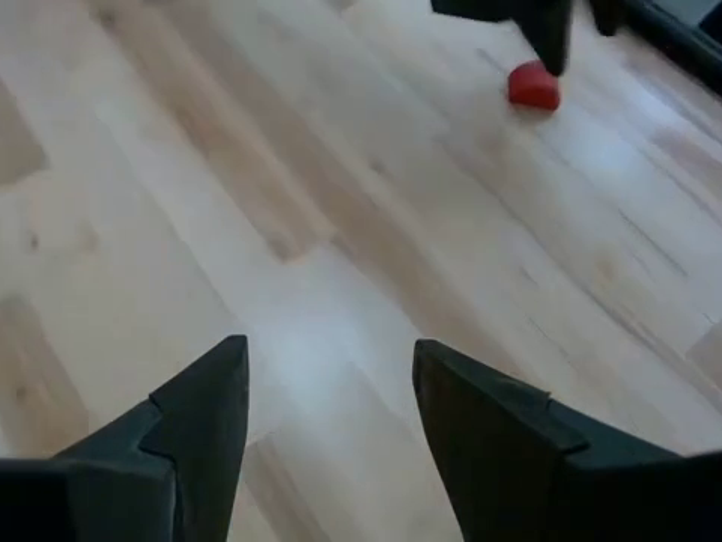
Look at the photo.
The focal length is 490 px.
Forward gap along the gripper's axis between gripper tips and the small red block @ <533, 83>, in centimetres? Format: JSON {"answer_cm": 30.6}
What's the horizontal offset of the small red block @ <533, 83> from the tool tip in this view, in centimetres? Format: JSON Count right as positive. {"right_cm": 17.7}
